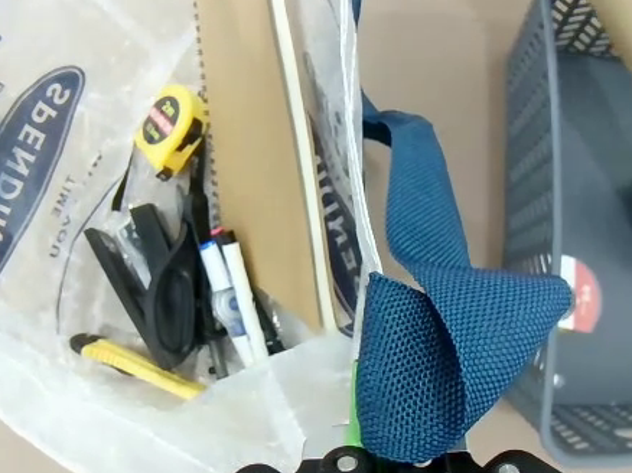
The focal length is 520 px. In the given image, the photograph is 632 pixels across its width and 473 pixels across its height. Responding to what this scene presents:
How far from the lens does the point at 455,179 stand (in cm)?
37.7

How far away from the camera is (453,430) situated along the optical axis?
0.10 metres

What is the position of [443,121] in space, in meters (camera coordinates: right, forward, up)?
(0.096, 0.386, 0.088)

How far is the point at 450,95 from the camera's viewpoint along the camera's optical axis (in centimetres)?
39.0

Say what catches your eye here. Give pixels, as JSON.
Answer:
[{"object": "basket", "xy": [528, 178]}]

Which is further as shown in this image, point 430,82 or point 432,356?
point 430,82

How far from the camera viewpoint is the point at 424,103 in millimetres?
390

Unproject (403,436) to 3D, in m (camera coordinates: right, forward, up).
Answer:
(0.019, 0.107, -0.043)

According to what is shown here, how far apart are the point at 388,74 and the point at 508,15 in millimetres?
123

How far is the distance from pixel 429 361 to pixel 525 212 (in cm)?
21.4

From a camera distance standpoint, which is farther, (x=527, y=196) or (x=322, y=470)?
(x=527, y=196)

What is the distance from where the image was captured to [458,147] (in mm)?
382

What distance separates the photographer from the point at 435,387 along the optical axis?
0.11 meters

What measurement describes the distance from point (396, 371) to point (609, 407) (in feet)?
1.04

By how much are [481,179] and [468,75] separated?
87mm

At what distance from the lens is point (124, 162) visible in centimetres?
35.9

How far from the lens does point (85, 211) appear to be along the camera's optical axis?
35.2cm
